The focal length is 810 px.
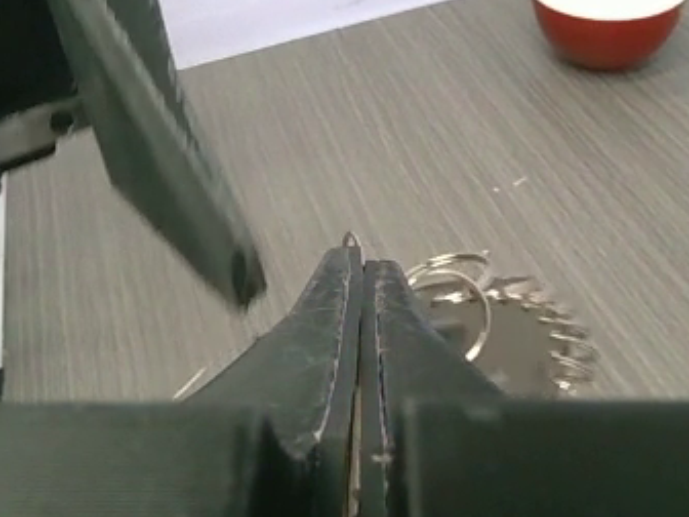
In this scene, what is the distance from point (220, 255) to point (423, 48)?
1.726ft

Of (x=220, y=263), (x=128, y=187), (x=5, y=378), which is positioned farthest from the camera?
(x=5, y=378)

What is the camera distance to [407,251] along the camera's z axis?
19.29 inches

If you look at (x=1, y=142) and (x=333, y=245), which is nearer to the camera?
(x=1, y=142)

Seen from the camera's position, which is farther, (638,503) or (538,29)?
(538,29)

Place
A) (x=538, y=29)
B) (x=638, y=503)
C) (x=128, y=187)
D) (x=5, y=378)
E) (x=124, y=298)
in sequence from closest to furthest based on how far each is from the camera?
(x=638, y=503)
(x=128, y=187)
(x=5, y=378)
(x=124, y=298)
(x=538, y=29)

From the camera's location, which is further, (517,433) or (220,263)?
(220,263)

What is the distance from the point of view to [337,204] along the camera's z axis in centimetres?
52.7

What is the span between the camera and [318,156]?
56.3 cm

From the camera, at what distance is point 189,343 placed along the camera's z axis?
1.518 ft

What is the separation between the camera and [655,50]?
22.14 inches

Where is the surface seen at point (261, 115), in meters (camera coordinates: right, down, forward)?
(-0.062, -0.108, 0.604)

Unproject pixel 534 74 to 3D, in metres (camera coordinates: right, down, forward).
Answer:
(0.145, -0.140, 0.597)

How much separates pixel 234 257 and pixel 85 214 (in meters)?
0.431

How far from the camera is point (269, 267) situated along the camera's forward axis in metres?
0.495

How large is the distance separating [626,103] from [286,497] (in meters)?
0.568

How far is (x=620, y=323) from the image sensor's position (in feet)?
1.426

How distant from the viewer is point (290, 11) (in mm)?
727

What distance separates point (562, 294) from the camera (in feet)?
1.485

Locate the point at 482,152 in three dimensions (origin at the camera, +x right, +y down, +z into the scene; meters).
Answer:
(0.095, -0.073, 0.543)

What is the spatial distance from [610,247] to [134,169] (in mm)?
364

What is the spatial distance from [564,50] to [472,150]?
0.367 ft

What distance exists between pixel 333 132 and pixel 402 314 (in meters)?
0.477
